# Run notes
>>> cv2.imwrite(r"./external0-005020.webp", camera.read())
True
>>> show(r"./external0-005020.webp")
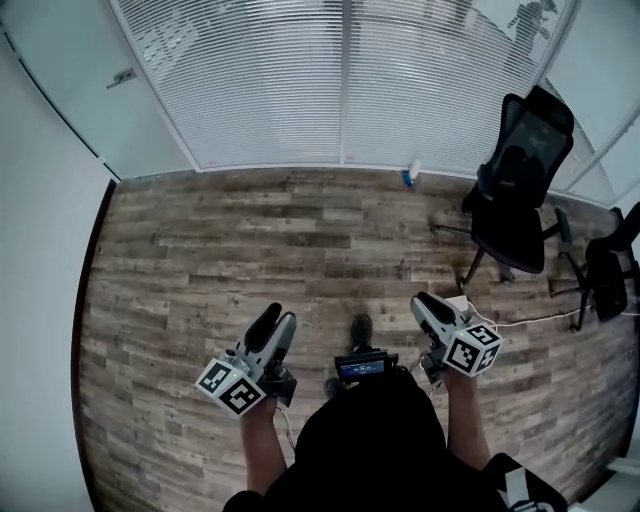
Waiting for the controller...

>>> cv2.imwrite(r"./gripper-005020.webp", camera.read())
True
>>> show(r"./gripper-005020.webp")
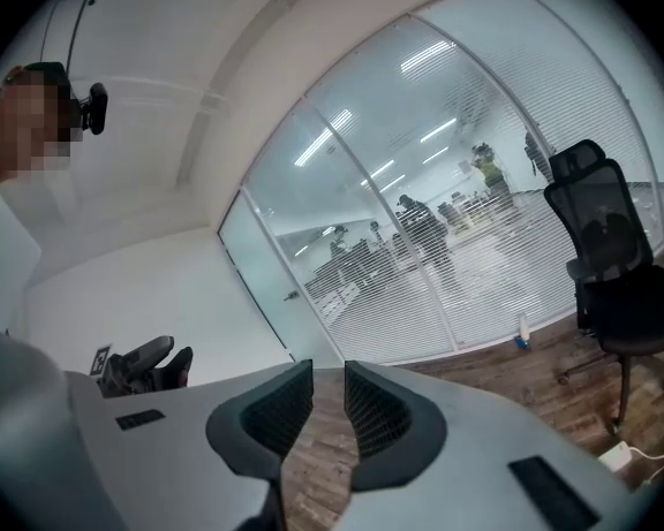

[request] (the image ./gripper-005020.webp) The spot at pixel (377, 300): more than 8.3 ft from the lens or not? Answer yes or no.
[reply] No.
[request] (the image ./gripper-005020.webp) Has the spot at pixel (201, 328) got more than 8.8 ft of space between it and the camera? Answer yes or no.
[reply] No.
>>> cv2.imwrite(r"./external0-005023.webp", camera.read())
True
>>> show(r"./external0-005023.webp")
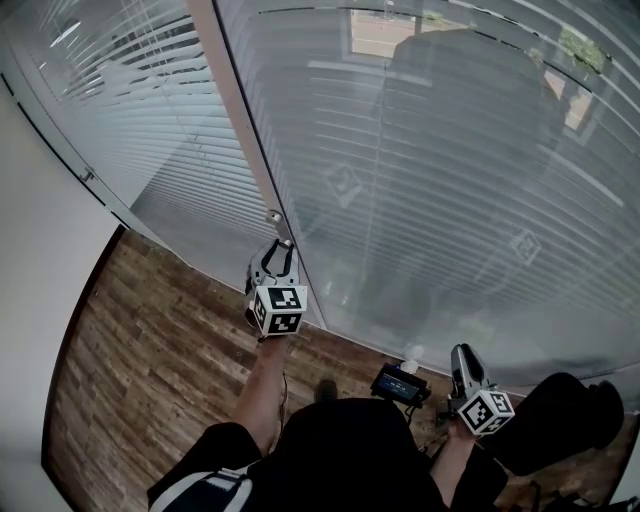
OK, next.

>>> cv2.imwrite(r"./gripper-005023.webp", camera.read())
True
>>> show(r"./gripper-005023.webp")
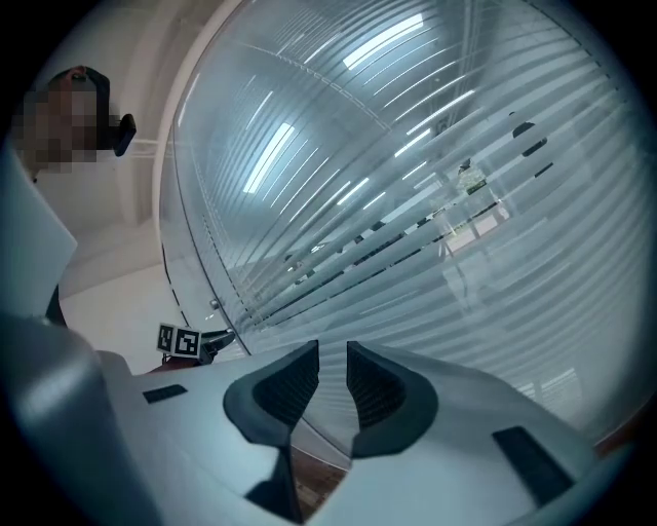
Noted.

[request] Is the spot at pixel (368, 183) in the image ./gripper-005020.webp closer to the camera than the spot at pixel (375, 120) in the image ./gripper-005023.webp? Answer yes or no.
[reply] No.
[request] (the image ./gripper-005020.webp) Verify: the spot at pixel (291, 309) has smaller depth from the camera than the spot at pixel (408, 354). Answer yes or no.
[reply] No.
